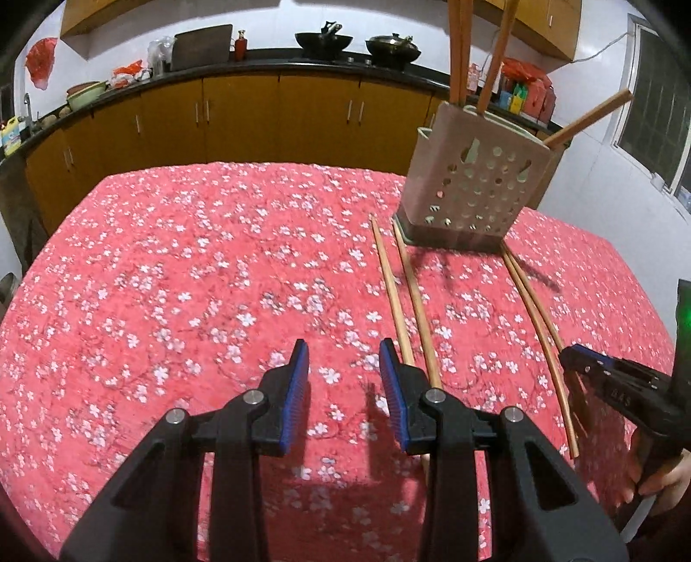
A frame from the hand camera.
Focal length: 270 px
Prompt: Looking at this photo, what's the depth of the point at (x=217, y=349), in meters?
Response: 0.157 meters.

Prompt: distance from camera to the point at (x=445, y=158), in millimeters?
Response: 191 millimeters.

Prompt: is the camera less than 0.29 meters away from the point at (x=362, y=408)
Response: Yes.

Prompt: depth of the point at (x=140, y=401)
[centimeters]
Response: 11.9 centimeters.

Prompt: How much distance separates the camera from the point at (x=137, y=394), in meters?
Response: 0.121 meters.

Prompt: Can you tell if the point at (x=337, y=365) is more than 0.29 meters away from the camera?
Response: No.

